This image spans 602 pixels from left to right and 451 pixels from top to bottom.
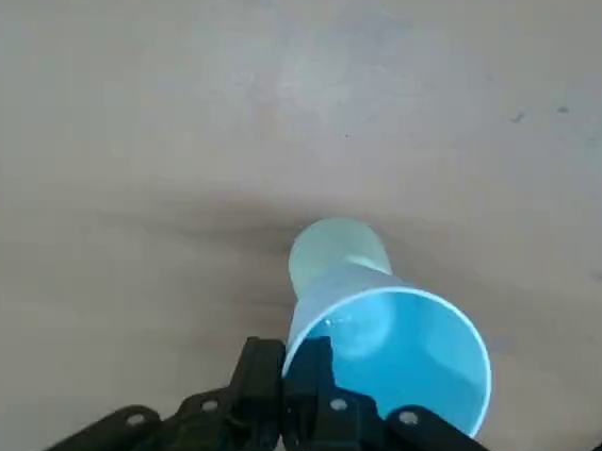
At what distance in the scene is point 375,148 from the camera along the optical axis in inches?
11.81

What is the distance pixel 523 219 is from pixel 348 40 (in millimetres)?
188

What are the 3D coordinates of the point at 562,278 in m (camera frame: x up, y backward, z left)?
(-0.042, -0.321, -0.209)

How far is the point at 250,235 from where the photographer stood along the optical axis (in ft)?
1.018

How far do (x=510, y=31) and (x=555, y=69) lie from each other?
44mm

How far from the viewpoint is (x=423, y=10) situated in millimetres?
283

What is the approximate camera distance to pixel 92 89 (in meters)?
0.290

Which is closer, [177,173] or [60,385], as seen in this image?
[177,173]

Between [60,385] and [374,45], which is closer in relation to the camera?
[374,45]

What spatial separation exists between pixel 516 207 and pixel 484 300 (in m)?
0.077

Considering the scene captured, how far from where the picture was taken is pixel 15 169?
0.981 ft

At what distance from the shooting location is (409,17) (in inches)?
11.17

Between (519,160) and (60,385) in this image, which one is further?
(60,385)

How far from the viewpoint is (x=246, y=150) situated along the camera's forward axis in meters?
0.299

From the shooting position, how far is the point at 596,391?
34.0 centimetres

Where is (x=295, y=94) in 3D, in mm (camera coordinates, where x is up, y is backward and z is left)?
(93, -292, 4)

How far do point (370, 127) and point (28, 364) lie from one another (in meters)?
0.321

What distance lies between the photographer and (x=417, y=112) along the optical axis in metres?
0.296

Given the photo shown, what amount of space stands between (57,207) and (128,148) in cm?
7.0

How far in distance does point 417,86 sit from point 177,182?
186mm

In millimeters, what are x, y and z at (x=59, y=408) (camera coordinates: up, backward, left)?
(-148, -334, 195)
